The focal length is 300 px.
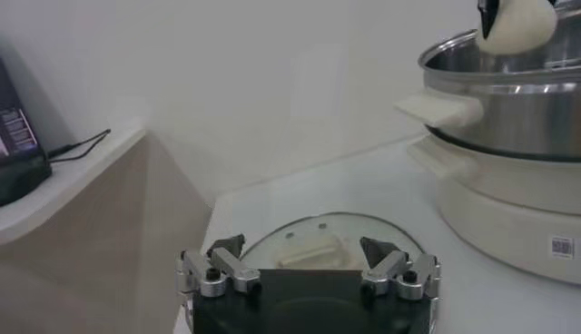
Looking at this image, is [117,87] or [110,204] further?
[110,204]

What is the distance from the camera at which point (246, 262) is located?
18.28 inches

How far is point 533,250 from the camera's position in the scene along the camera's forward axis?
0.296 m

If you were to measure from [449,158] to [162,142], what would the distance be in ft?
1.823

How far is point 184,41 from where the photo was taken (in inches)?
21.83

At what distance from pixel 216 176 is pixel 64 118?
0.330 m

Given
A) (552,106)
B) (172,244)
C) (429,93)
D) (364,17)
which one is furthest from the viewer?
(172,244)

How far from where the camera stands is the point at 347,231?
463 mm

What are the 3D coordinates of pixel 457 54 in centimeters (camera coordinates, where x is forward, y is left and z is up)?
(38.4, -21.4, 14.7)

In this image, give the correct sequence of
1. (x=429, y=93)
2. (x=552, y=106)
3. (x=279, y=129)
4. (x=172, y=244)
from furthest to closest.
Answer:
(x=172, y=244) > (x=279, y=129) > (x=429, y=93) > (x=552, y=106)

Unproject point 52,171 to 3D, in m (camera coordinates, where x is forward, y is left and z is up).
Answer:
(0.498, 0.404, -0.005)

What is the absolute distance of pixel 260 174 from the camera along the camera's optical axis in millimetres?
688

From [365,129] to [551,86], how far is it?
43.2 centimetres

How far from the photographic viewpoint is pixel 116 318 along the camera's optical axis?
34.40 inches

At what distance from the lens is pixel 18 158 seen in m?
0.492

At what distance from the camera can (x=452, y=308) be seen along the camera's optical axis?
315 mm

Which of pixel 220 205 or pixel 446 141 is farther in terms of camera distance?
pixel 220 205

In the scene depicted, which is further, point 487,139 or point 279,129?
point 279,129

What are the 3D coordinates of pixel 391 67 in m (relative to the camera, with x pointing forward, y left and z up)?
(0.590, -0.198, 0.199)

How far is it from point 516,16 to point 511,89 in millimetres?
139

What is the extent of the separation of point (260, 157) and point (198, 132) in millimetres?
144

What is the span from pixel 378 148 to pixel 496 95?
0.410 m

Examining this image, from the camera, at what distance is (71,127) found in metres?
0.618
